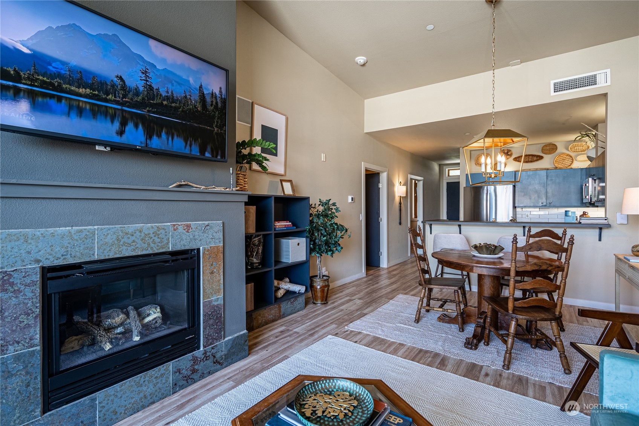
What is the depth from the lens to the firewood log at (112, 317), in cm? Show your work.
Edge pixels: (101, 323), (127, 315)
Actual size across the view ≈ 16.4 cm
Apparent size = sqrt((127 - 101)^2 + (323 - 315)^2) = 27 px
Focal length ≈ 310 px
Distance = focal length * actual size / apparent size = 310 * 16.4 / 27 = 188.3 cm
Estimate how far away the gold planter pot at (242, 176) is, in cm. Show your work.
Edge pixels: (241, 164), (241, 191)
Actual size across the view ≈ 24.3 cm
Apparent size = 191 - 164 = 27 px
Distance = focal length * actual size / apparent size = 310 * 24.3 / 27 = 279.0 cm
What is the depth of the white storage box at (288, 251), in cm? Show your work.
Edge pixels: (274, 249), (305, 249)
Actual size across the view ≈ 35.7 cm
Apparent size = 305 - 274 = 31 px
Distance = focal length * actual size / apparent size = 310 * 35.7 / 31 = 357.0 cm
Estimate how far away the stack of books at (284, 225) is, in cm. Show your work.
Edge pixels: (274, 227), (295, 227)
Actual size across the view ≈ 24.1 cm
Apparent size = 295 - 274 = 21 px
Distance = focal length * actual size / apparent size = 310 * 24.1 / 21 = 355.8 cm
